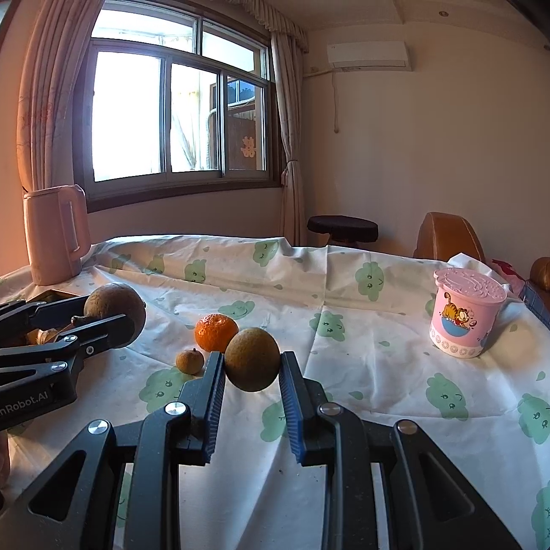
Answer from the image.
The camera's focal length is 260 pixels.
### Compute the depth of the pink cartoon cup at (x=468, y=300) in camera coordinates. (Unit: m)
The depth is 0.202m.

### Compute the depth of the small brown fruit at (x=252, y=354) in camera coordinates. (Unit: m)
The depth is 0.108m.

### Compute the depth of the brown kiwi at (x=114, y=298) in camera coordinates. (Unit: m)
The depth is 0.155m.

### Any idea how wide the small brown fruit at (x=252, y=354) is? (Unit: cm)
2.4cm

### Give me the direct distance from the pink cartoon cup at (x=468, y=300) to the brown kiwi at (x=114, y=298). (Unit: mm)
About 324mm.

